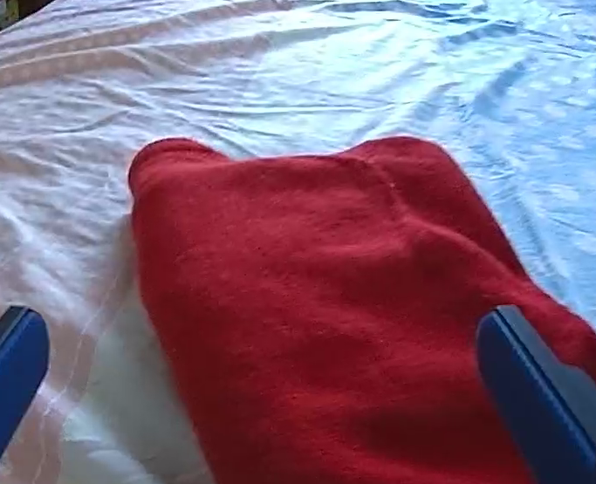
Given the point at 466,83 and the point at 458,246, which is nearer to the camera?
the point at 458,246

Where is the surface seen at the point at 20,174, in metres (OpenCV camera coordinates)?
(-0.201, -0.044, 0.350)

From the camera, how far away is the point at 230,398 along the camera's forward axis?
0.194m

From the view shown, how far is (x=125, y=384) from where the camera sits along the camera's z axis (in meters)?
0.243

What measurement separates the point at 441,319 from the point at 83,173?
0.889 feet

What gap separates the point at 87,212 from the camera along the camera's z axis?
332 millimetres

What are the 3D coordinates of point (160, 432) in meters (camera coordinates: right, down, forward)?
(-0.060, 0.088, 0.227)

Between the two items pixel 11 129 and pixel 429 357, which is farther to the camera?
pixel 11 129

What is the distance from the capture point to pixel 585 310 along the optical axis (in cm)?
30.4

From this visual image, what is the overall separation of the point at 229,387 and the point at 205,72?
0.420 meters

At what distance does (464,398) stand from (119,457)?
0.145 meters

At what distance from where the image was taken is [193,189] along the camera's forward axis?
0.276 m

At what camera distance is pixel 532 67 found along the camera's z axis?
67.0 cm

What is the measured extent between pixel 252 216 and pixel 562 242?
23.6 centimetres

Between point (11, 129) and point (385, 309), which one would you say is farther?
point (11, 129)

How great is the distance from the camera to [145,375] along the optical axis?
249 millimetres

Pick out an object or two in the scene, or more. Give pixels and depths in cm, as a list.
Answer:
- bedspread (449,55): 66.6 cm
- red fleece garment (345,351): 20.9 cm

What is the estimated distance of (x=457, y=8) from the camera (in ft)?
2.902
